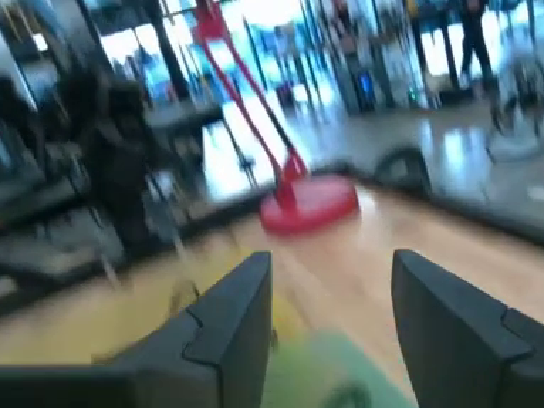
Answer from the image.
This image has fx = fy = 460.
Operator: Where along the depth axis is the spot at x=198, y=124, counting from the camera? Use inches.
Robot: 48.7 inches
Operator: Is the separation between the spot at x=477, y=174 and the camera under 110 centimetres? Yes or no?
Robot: No
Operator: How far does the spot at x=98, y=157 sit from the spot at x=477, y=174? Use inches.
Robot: 106.1 inches
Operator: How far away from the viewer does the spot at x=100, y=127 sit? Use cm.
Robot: 50.3 centimetres
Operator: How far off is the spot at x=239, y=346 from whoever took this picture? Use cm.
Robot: 6.6 centimetres
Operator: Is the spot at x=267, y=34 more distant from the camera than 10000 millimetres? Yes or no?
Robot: No
